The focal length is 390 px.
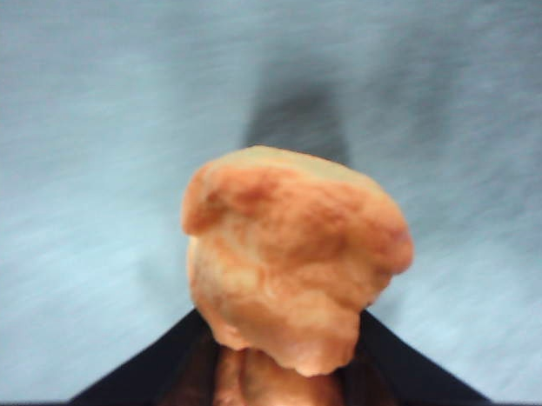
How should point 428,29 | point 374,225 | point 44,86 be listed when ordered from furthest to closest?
point 44,86
point 428,29
point 374,225

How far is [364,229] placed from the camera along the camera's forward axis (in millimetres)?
79

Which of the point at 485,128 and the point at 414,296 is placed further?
the point at 414,296

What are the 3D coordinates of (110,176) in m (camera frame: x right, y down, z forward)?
(-0.059, -0.010, 0.146)

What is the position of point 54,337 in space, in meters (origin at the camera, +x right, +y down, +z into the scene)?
(-0.099, 0.061, 0.181)

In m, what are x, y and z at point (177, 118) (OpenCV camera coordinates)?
(-0.031, -0.029, 0.133)

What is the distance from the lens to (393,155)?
4.96 inches

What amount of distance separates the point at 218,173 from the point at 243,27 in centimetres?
5.9

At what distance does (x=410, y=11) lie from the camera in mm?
110

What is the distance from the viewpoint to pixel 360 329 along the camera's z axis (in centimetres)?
9.1

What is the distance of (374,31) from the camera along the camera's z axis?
0.113 metres

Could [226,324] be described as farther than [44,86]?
No

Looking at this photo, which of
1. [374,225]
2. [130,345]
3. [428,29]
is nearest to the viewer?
[374,225]

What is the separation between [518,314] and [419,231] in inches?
1.89

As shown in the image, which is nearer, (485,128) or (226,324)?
(226,324)

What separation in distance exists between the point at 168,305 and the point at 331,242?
0.107 m

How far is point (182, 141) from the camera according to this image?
0.136m

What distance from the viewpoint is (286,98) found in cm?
12.5

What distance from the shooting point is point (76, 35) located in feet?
0.418

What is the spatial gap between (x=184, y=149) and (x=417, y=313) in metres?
0.104

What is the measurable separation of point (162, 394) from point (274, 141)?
0.084 m

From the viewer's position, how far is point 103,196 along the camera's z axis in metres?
0.149

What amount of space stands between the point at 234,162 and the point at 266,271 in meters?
0.025
